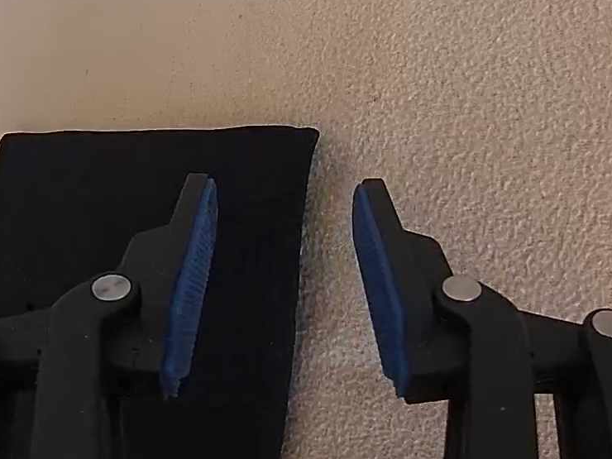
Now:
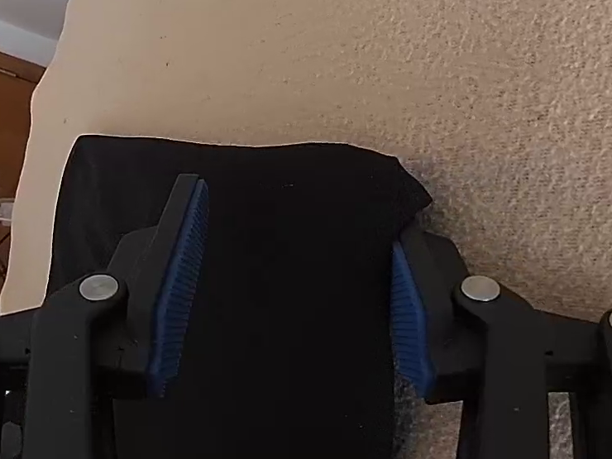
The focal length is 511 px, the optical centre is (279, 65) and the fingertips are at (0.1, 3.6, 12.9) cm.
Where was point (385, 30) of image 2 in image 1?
[269, 42]
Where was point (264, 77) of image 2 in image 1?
[174, 80]
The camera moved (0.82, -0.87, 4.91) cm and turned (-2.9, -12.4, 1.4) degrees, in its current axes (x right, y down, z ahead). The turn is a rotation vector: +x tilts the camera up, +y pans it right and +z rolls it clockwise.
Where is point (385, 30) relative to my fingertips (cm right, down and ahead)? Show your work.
Match in image 1: (269, 42)
Lens distortion: too large to triangulate
Estimated depth ≈ 13.8 cm
Right of the camera = (x - centre x) · depth / focal length = (385 - 279) · 13.8 / 511 = 2.9 cm
Down from the camera = (y - centre y) · depth / focal length = (30 - 65) · 13.8 / 511 = -0.9 cm
From the fingertips = (right, down, depth) - fingertips = (2.9, -0.9, 13.8) - (0.1, 3.6, 12.9) = (2.8, -4.5, 0.9) cm
Between the fingers? no
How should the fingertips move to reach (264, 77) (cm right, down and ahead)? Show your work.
Match in image 1: (174, 80)
Lens distortion: small
Corrected for the turn = (174, 80) rotated by (2.9, 12.4, -1.4) degrees = (286, 55)
Parallax in x = 286 - 264 = 22 px
Pixels from centre = 286 - 279 = 7 px
Depth = (focal length · move right - pixels from centre · move ahead) / parallax = (511 · 0.82 - 7 · 4.91) / 22 = (419.02 - 34.37) / 22 = 384.65 / 22 = 17.5 cm
Right of the camera = (x - centre x) · depth / focal length = (264 - 279) · 17.5 / 511 = -0.5 cm
Down from the camera = (y - centre y) · depth / focal length = (77 - 65) · 17.5 / 511 = 0.4 cm
From the fingertips = (right, down, depth) - fingertips = (-0.5, 0.4, 17.5) - (0.1, 3.6, 12.9) = (-0.6, -3.2, 4.6) cm
Between the fingers? no
